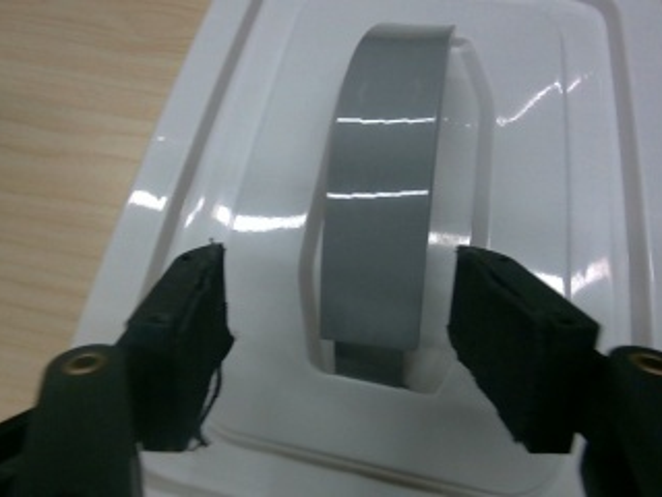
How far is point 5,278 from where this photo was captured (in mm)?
141

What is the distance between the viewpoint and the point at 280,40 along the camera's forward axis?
0.178 metres

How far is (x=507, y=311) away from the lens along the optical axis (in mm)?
79

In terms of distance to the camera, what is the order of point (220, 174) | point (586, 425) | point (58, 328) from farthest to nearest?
point (220, 174), point (58, 328), point (586, 425)

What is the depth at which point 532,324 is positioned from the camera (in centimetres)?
7.3

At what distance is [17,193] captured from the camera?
15.4cm

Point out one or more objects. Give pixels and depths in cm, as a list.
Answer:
- flat white plastic lid (586, 208): 14.9 cm

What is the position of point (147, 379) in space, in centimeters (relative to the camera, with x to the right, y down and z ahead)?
(-2.7, 2.0, 6.5)

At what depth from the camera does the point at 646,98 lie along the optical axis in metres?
0.163

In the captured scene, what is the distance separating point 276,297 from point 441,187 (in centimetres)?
6.6

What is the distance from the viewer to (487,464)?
0.121m

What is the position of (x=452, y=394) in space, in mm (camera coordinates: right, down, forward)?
(34, 41, 128)

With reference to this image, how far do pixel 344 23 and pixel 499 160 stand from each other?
0.276 ft

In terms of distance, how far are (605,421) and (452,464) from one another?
0.210 feet

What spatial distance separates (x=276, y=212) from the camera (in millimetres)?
149

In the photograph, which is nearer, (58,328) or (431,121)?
(431,121)

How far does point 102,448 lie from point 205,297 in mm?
35

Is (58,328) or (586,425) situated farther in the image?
(58,328)
